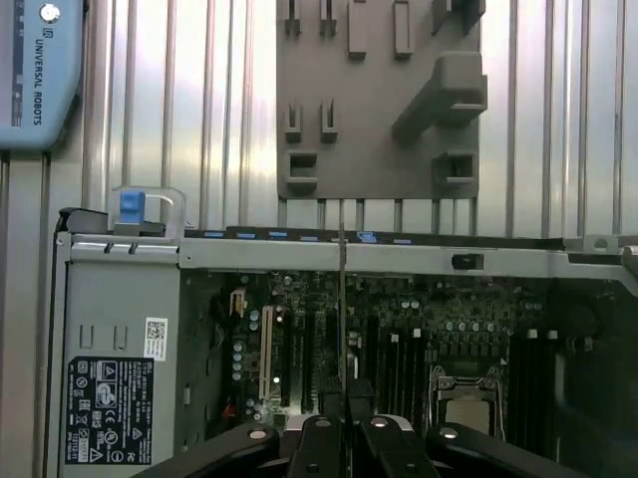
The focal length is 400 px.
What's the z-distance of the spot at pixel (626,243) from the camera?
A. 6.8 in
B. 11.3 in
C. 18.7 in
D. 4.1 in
B

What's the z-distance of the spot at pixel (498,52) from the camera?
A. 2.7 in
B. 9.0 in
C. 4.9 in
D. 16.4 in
D

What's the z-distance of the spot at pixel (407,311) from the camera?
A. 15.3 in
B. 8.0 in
A

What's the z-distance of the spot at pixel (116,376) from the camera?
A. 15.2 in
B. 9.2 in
B

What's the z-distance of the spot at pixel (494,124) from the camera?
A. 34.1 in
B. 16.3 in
B

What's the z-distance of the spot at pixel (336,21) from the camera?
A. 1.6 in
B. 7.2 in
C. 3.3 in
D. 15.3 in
D

